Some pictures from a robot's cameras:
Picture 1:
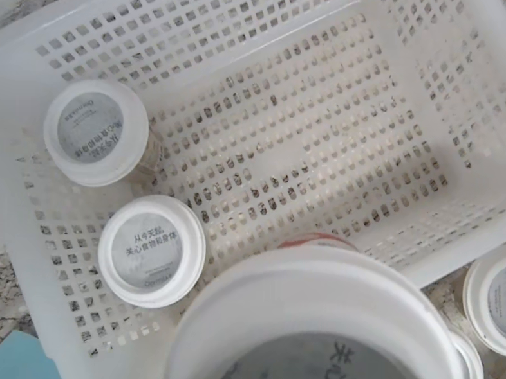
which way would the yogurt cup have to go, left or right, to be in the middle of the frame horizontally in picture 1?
right
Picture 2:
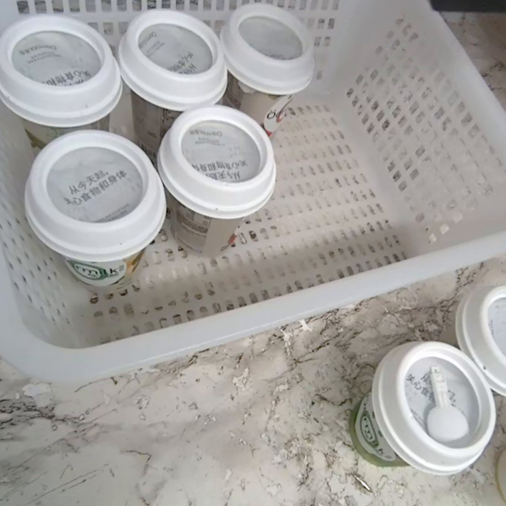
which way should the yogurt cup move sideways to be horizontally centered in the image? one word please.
right
